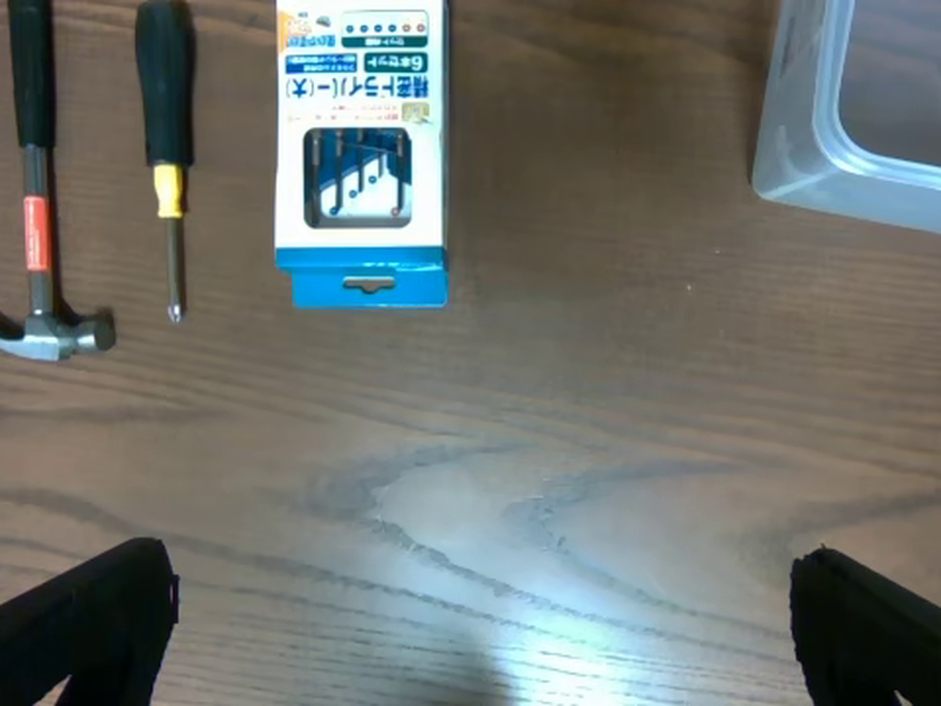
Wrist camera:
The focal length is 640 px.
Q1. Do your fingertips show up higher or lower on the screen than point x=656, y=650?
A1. The fingertips are higher in the picture.

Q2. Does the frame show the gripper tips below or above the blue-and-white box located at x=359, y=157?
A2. The gripper tips appear below the blue-and-white box located at x=359, y=157 in the frame.

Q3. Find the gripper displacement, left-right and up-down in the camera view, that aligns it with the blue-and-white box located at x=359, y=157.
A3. Shift 57 millimetres left and 24 millimetres up.

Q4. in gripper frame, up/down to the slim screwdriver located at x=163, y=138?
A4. Approximately 32 millimetres up.

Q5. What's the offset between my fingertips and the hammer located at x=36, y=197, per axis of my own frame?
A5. 218 millimetres left, 6 millimetres up and 237 millimetres forward to reach the hammer located at x=36, y=197.

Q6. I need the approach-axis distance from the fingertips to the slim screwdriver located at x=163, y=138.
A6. About 241 millimetres along the axis.

